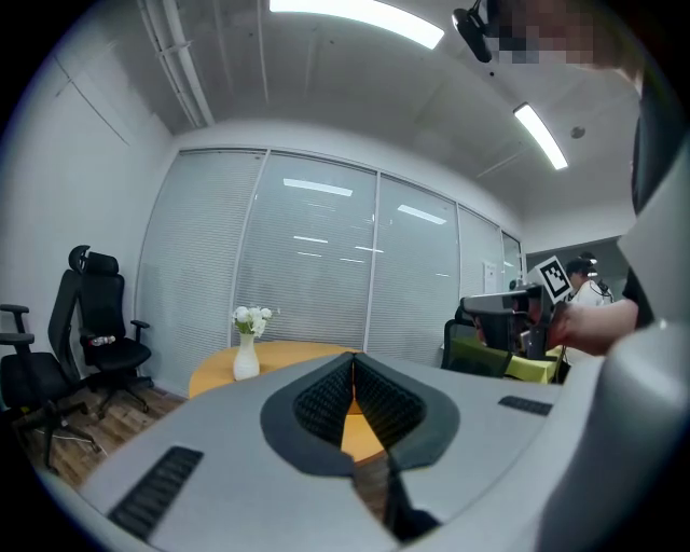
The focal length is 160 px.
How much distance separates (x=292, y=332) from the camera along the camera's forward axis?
120.4cm

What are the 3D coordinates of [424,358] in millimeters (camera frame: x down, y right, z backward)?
(840, 778, -1448)

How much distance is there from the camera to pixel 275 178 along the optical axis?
126.6 cm

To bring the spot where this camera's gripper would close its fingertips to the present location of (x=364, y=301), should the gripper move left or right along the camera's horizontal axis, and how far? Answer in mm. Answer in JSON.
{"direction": "right", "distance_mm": 144}

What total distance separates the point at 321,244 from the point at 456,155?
245.8 cm

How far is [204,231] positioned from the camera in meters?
1.080

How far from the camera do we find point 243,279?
1.148 meters

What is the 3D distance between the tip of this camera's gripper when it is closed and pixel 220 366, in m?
0.825

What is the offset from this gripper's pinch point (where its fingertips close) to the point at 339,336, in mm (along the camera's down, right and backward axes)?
(452, -72, -1172)

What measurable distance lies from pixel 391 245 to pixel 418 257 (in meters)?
0.314

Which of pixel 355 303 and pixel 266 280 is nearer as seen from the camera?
pixel 266 280

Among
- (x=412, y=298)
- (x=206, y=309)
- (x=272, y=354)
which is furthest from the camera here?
(x=412, y=298)

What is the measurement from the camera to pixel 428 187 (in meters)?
1.615

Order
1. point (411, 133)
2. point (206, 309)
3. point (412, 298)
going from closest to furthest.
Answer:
point (206, 309)
point (412, 298)
point (411, 133)

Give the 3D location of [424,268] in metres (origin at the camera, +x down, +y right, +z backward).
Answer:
(-0.062, 0.763, -1.520)

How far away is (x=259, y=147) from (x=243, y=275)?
4.038ft

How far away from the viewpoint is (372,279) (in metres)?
1.378

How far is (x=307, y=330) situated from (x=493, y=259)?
2.541 metres

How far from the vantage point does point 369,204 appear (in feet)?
4.745

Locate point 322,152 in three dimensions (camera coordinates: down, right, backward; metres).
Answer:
(-1.210, -0.236, -1.375)

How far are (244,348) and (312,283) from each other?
2.577ft

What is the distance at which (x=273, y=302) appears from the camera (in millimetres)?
1191

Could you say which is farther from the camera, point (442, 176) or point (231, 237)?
point (442, 176)

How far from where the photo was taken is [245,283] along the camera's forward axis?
3.776 ft

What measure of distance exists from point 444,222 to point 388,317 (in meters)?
1.256

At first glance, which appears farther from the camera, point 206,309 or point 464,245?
point 464,245

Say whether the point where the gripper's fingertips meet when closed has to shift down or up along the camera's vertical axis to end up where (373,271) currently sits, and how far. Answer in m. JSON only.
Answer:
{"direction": "up", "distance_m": 0.088}
